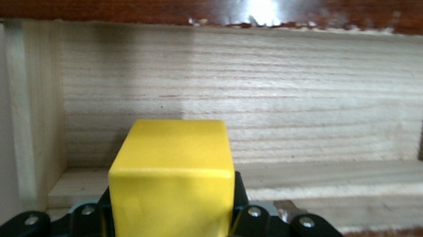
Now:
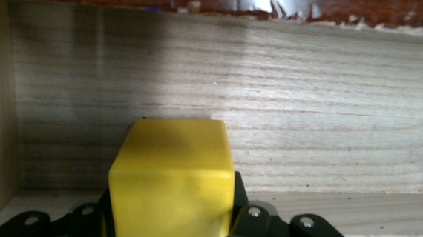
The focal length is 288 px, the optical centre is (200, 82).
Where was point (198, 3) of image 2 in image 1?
[205, 20]
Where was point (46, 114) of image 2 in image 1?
[86, 107]
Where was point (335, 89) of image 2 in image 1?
[308, 78]
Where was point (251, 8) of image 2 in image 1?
[237, 22]
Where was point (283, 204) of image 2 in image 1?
[274, 171]
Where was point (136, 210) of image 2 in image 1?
moved
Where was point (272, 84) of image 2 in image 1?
[259, 76]
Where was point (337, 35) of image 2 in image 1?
[307, 37]
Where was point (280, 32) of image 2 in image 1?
[263, 36]
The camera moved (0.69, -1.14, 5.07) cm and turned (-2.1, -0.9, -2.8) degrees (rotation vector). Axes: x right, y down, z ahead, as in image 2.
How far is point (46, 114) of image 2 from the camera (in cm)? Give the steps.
Match in image 1: (86, 107)
Lens distortion: small
Without the rotation = (86, 107) rotated by (2.1, 0.9, 2.8) degrees = (91, 91)
Disparity in x = 91 - 46 = 45 px
Pixels from centre = 91 - 200 = -109 px
Depth = (focal length * move right - pixels from centre * move ahead) / disparity = (288 * 0.69 - (-109) * 5.07) / 45 = (198.72 - (-552.63)) / 45 = 751.35 / 45 = 16.7 cm
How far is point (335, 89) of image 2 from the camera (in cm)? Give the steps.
Match in image 1: (308, 78)
Lens distortion: small
Without the rotation = (308, 78) rotated by (2.1, 0.9, 2.8) degrees = (314, 73)
Disparity in x = 314 - 335 = -21 px
Pixels from centre = 314 - 200 = 114 px
Depth = (focal length * move right - pixels from centre * move ahead) / disparity = (288 * 0.69 - 114 * 5.07) / (-21) = (198.72 - 577.98) / (-21) = -379.26 / (-21) = 18.1 cm
